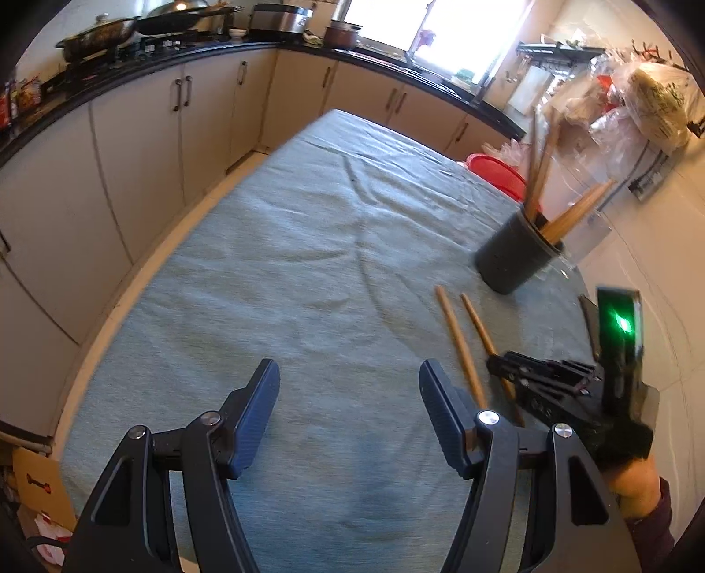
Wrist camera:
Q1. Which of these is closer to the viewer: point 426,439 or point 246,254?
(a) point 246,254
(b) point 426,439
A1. (b)

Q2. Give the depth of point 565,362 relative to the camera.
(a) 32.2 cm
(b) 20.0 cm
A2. (b)

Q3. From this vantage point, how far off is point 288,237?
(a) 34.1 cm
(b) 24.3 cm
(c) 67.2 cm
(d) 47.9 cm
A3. (b)

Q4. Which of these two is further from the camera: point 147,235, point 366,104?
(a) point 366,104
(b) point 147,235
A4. (a)

